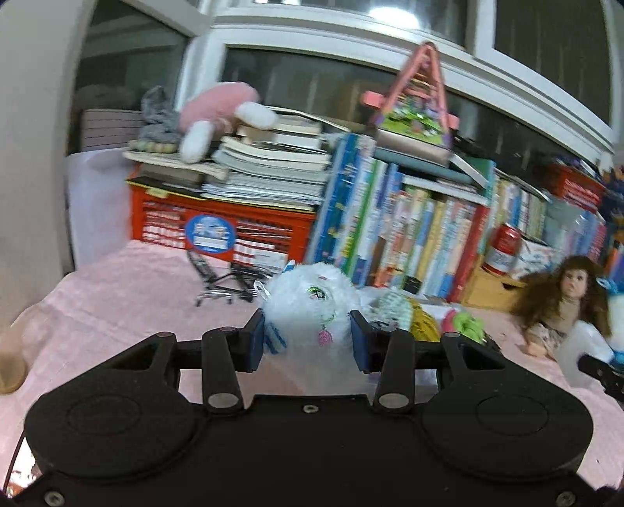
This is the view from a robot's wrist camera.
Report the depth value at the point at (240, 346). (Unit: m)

~0.099 m.

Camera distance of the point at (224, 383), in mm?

~66 mm.

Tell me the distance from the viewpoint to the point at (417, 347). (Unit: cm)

~9.1 cm.

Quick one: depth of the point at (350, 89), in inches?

~28.3 in.

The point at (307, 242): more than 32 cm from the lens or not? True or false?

True.

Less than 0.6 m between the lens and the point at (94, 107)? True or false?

True.

